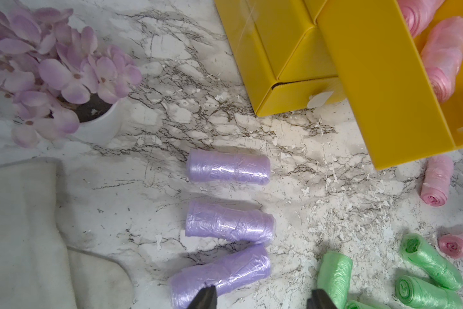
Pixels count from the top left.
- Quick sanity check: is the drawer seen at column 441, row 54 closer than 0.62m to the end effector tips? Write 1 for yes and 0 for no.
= 1
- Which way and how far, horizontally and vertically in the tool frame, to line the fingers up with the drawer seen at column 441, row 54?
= 0.167m right, 0.091m up
